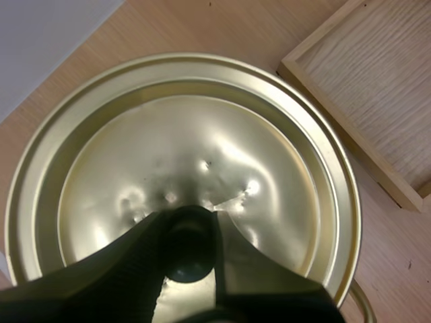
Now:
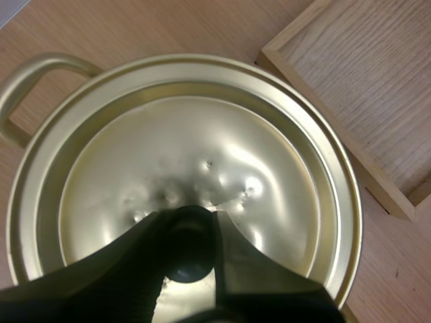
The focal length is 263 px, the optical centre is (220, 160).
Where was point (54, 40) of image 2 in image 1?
[111, 56]
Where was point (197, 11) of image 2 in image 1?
[227, 30]
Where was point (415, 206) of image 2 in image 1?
[423, 199]
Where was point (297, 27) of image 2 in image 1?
[312, 41]
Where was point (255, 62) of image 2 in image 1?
[276, 72]
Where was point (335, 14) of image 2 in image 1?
[347, 29]
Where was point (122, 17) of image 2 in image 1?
[166, 36]
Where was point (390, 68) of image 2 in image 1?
[399, 75]
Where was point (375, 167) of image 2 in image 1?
[384, 161]
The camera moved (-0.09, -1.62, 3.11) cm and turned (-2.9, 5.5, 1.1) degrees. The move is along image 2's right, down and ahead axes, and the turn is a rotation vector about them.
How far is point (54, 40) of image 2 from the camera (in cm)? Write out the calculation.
Same point in image 1: (111, 56)
Lens distortion: small
Corrected for the turn = (111, 56) rotated by (2.9, -5.5, -1.1) degrees = (75, 37)
Disparity in x = 75 - 54 = 21 px
Pixels from centre = 75 - 220 = -145 px
Depth = (focal length · move right - pixels from centre · move ahead) / disparity = (263 · (-0.09) - (-145) · 3.11) / 21 = (-23.67 - (-450.95)) / 21 = 427.28 / 21 = 20.3 cm
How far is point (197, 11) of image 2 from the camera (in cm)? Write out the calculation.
Same point in image 1: (227, 30)
Lens distortion: small
Corrected for the turn = (227, 30) rotated by (2.9, -5.5, -1.1) degrees = (199, 13)
Disparity in x = 199 - 197 = 2 px, too small to triangulate
Estimated depth ≈ 19.7 cm
